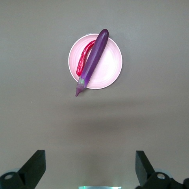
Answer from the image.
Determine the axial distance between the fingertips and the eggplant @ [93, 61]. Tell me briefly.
Something like 0.378m.
